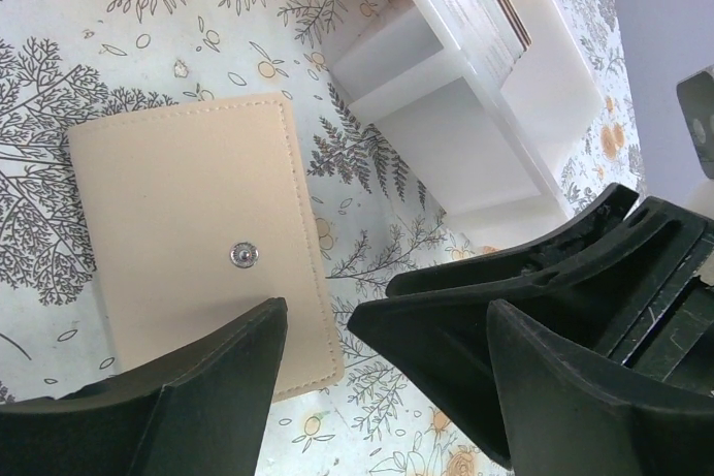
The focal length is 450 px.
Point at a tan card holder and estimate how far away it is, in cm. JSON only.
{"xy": [190, 170], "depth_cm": 14.3}
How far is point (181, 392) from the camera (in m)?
0.076
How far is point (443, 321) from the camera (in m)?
0.163
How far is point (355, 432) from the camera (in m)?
0.220
